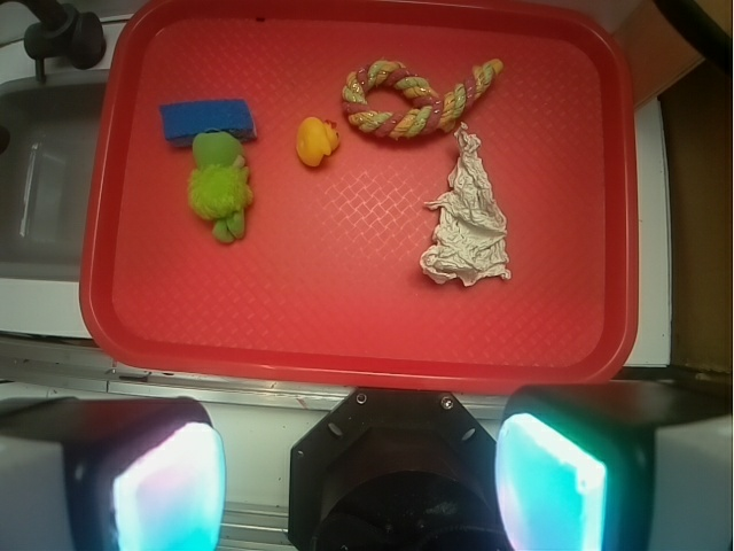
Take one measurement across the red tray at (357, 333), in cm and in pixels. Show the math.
Physical span ≈ 42.0 cm
Opposite edges: (91, 196), (635, 196)
Span in pixels = 635 − 91 = 544 px
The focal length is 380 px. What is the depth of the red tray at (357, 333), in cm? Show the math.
Depth = focal length × physical span ÷ span in pixels = 380 × 42.0 ÷ 544 = 29.3 cm
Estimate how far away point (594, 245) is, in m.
0.284
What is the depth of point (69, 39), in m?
0.270
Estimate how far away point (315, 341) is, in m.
0.285
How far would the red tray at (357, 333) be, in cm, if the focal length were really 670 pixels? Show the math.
Depth = focal length × physical span ÷ span in pixels = 670 × 42.0 ÷ 544 = 51.7 cm
